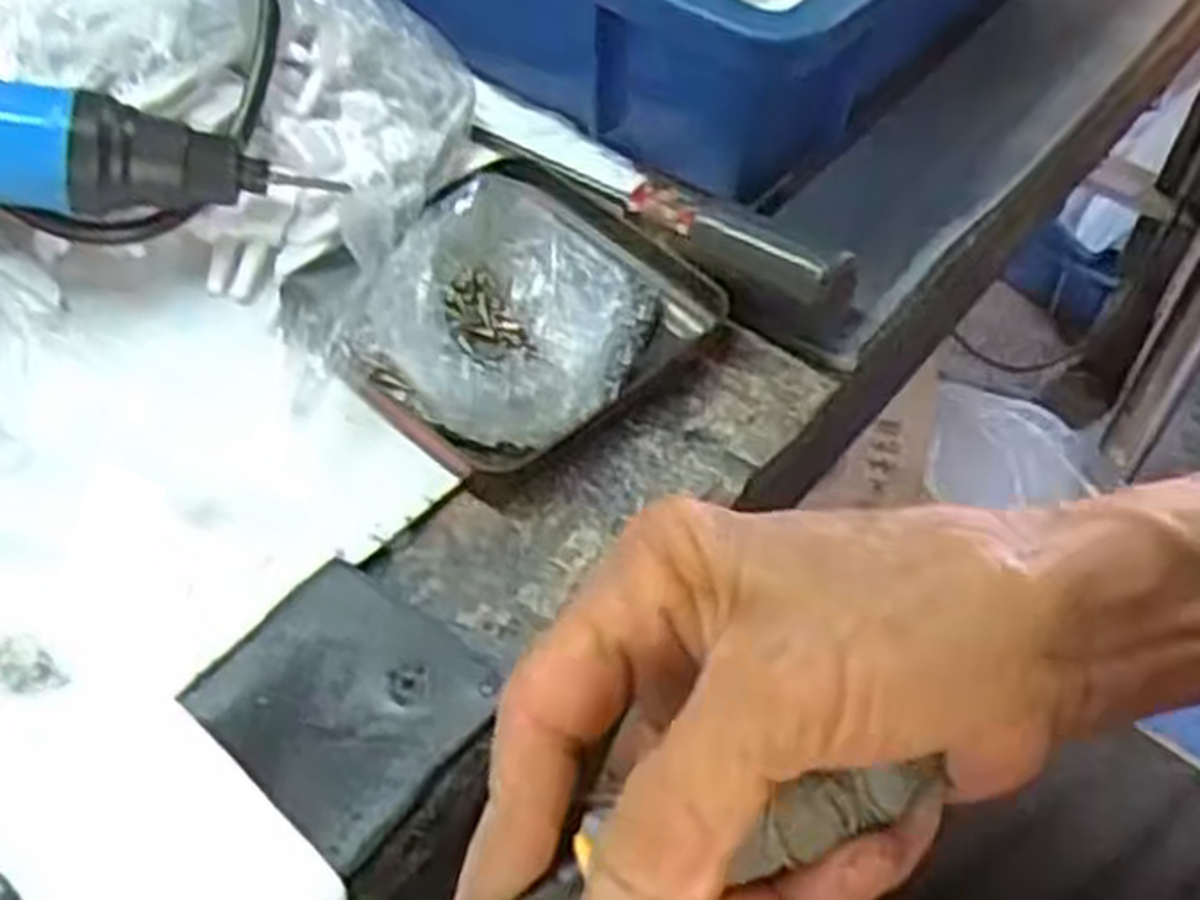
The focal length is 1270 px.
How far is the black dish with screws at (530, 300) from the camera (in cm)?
36.0
